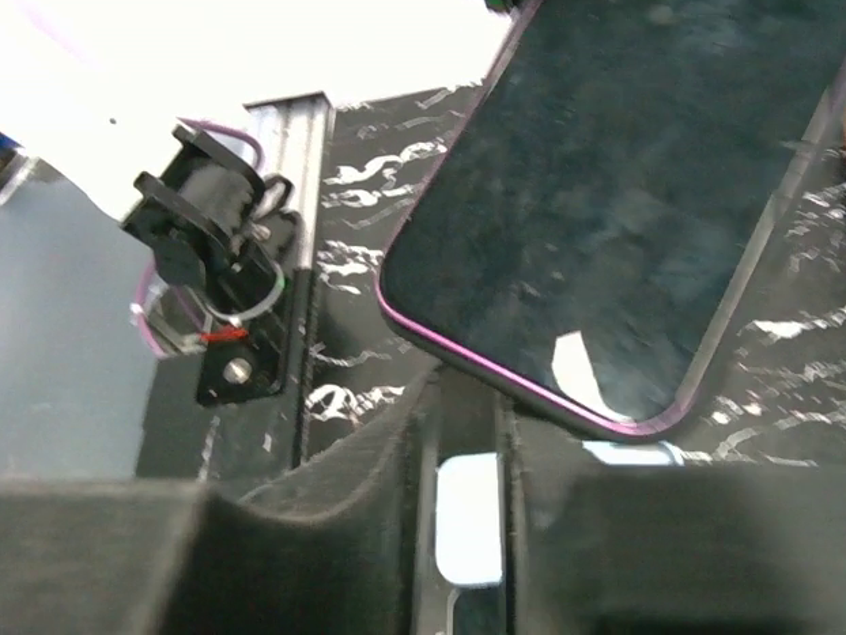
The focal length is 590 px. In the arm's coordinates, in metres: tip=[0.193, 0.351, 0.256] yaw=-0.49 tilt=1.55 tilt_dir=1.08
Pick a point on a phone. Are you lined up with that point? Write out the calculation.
Phone: at (616, 182)
Where the gripper would land if it went straight down: (465, 384)
Offset right in the picture ~ 0.039 m
Offset up in the picture ~ 0.012 m
Picture right, in the arm's axes = (cos(yaw), sin(yaw)) = (cos(-0.49), sin(-0.49)) = (0.882, -0.471)
Picture up, in the arm's axes = (-sin(yaw), cos(yaw)) = (0.471, 0.882)
Move = offset right * picture right + offset up * picture up = 0.039 * (0.882, -0.471) + 0.012 * (0.471, 0.882) = (0.040, -0.008) m
Goal = tip + move = (0.193, 0.351) + (0.040, -0.008) = (0.233, 0.343) m
Distance to move = sqrt(0.040**2 + (-0.008)**2) = 0.041 m
Lined up (within 0.02 m)? 0.041 >= 0.02, so no
